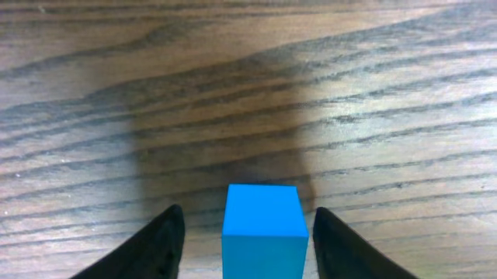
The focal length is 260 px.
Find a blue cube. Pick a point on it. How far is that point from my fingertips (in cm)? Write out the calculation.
Where the fingertips would meet: at (248, 220), depth ≈ 9.9 cm
Blue cube: at (264, 228), depth ≈ 7.5 cm
Ahead = object depth - fingertip depth = 7.5 - 9.9 = -2.4 cm
Right of the fingertips ≈ 0.5 cm
Down from the fingertips ≈ -0.5 cm
Total distance = sqrt(ahead^2 + right^2 + down^2) = sqrt((-2.4)^2 + 0.5^2 + (-0.5)^2) = 2.5 cm
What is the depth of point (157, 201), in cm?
10.0
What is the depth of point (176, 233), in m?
0.097
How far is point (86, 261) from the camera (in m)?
0.112
